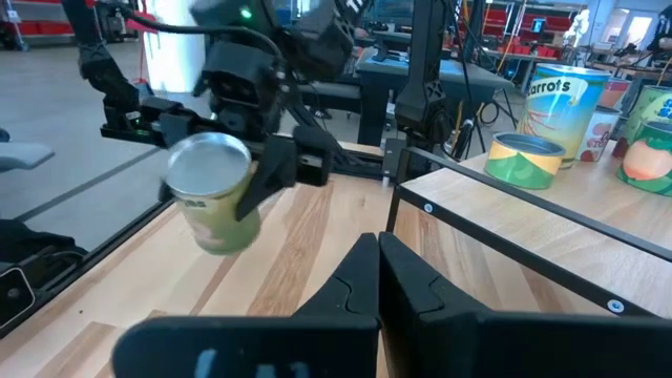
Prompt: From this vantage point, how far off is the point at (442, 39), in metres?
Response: 0.524 metres

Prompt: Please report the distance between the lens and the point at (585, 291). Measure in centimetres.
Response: 20.3 centimetres

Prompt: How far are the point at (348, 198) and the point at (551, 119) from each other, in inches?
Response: 12.3 inches

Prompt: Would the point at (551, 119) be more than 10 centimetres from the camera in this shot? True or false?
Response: true

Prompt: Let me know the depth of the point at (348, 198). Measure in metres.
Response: 0.570 metres

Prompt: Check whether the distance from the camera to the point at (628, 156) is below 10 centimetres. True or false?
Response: false

